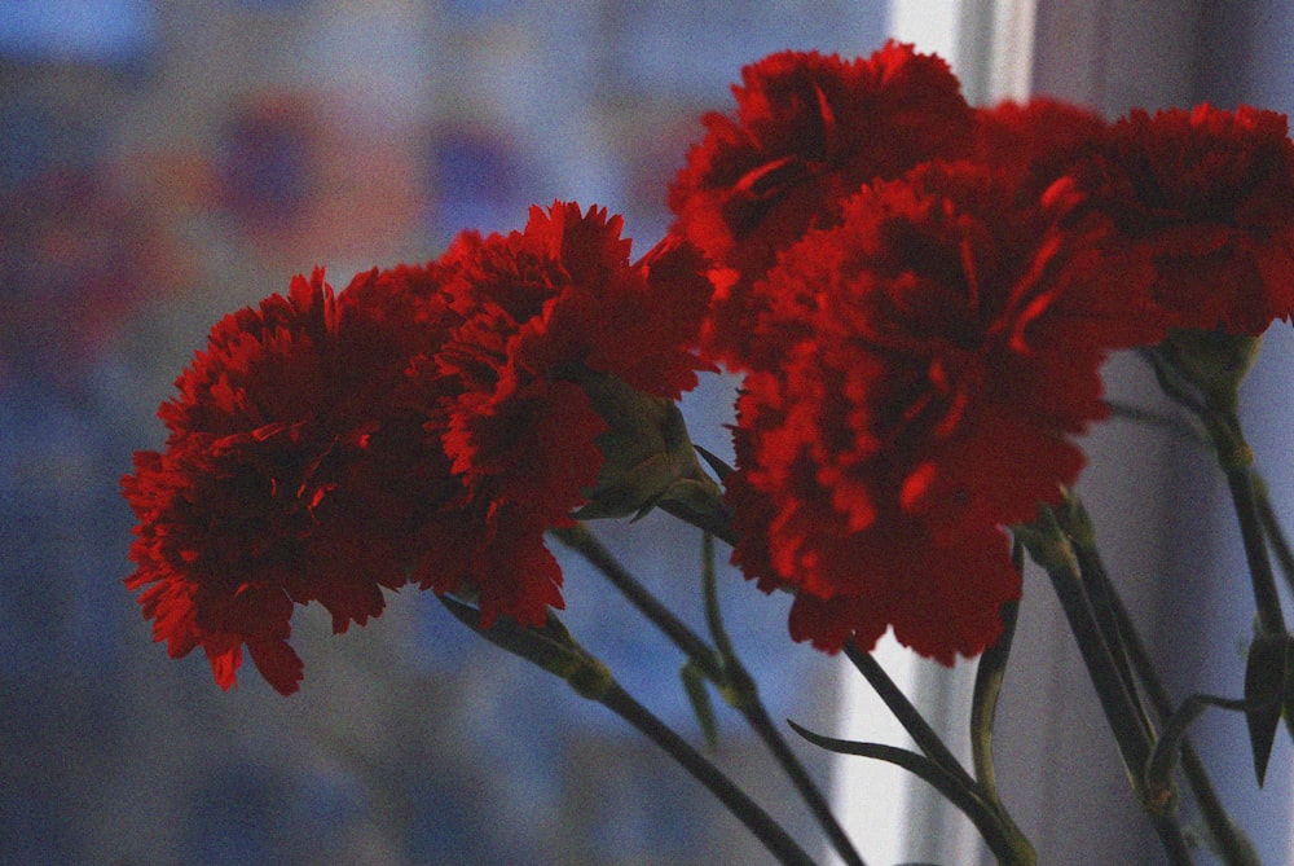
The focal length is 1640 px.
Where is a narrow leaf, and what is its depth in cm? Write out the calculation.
Position in the image: (1264, 695)
Endpoints: (1259, 786), (1270, 634)
Span in the image = sqrt((1270 - 1259)^2 + (786 - 634)^2) = 152 px
True span: about 2.5 cm
Depth = focal length * true span / span in the image = 1640 * 2.5 / 152 = 27.0 cm
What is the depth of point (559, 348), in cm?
24.9
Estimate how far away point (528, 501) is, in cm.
24.2
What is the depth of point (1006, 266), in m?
0.22
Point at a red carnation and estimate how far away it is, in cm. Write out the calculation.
Position in the image: (924, 400)
Endpoints: (815, 641), (1017, 179)
Span in the image = sqrt((1017 - 815)^2 + (641 - 179)^2) = 504 px
True span: about 6.8 cm
Depth = focal length * true span / span in the image = 1640 * 6.8 / 504 = 22.1 cm
